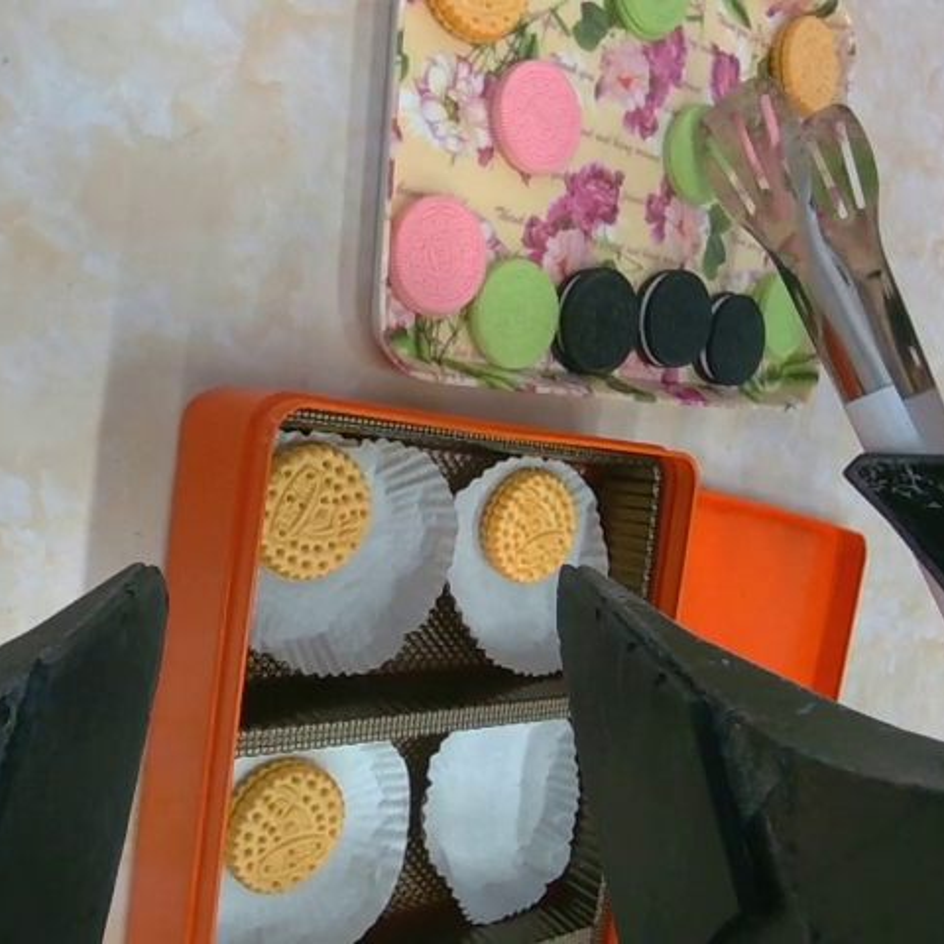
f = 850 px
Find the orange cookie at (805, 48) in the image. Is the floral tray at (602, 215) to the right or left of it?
left
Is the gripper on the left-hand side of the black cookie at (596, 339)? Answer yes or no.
Yes.
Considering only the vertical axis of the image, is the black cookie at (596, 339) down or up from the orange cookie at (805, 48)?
down
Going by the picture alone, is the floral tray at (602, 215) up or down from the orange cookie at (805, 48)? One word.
down
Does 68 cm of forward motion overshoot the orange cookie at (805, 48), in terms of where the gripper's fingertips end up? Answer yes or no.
Yes.
